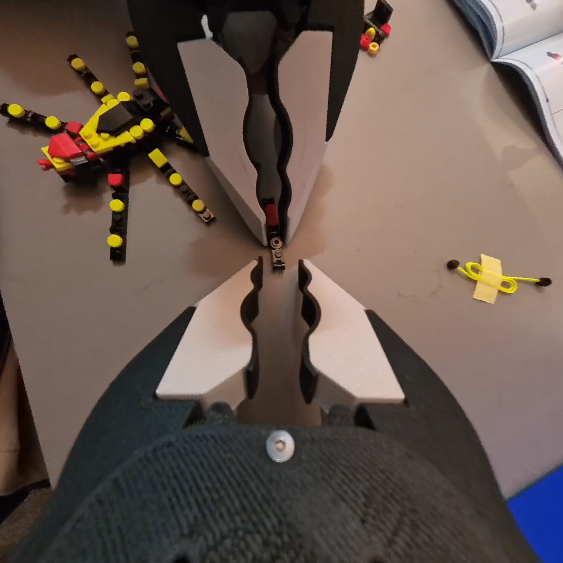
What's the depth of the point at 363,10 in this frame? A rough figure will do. About 10 cm.
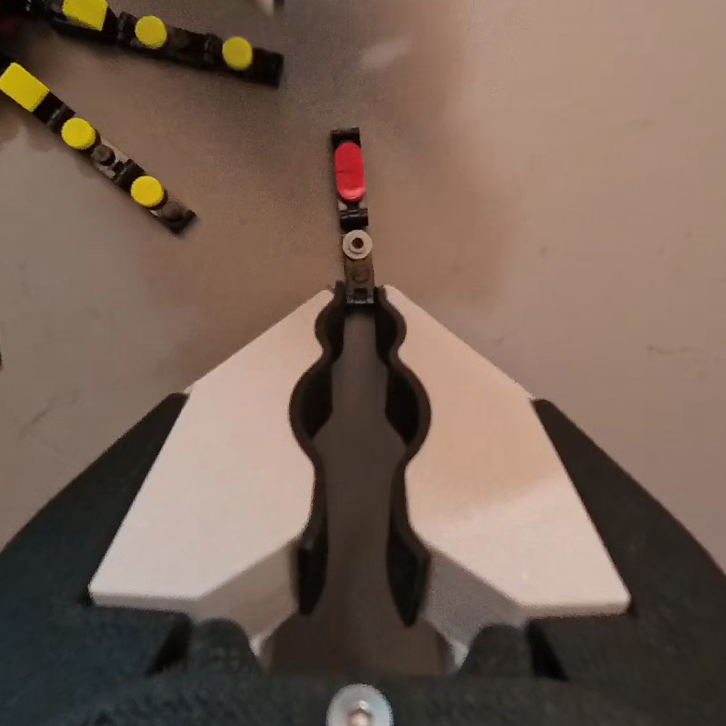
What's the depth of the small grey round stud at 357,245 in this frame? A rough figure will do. About 15 cm.
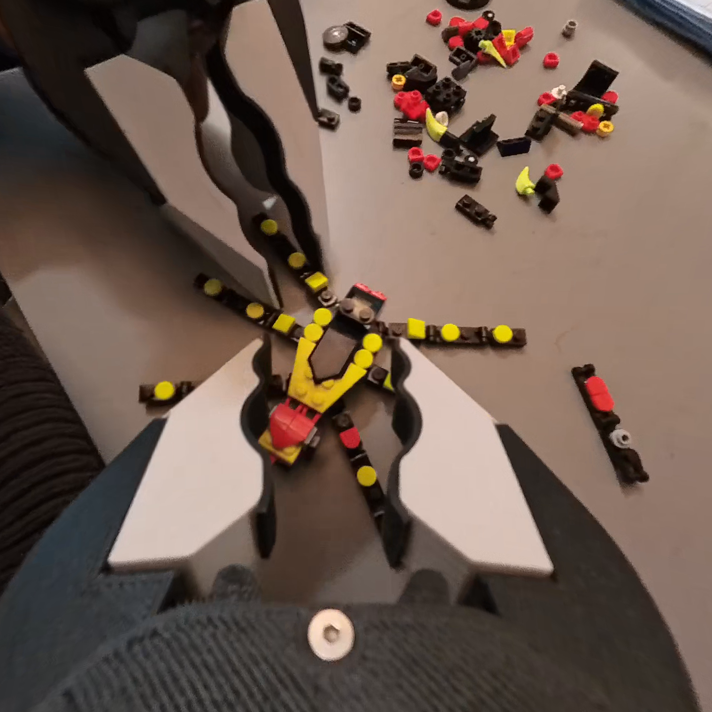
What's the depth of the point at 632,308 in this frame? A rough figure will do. About 20 cm.
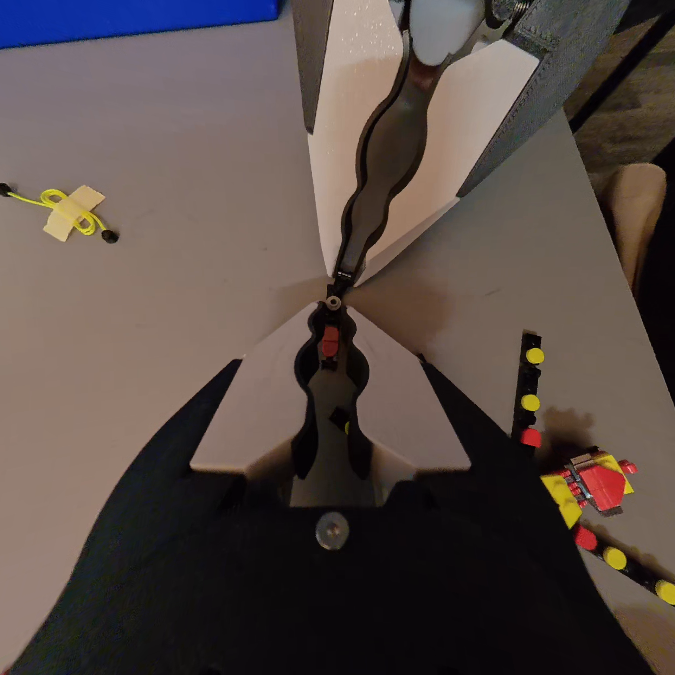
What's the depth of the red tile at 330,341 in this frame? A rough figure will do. About 15 cm.
